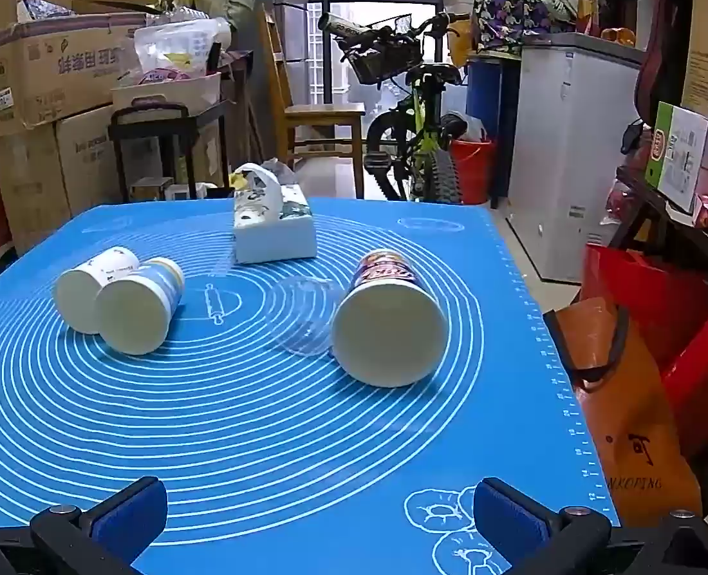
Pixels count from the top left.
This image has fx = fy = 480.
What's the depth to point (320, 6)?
2639 mm or so.
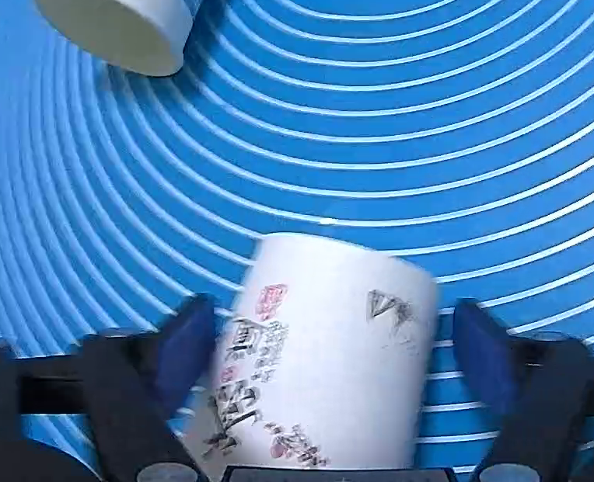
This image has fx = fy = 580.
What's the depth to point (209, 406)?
118 mm or so.
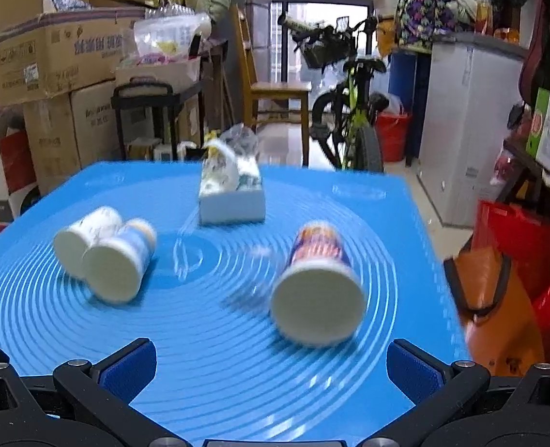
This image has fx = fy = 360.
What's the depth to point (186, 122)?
1536 mm or so.
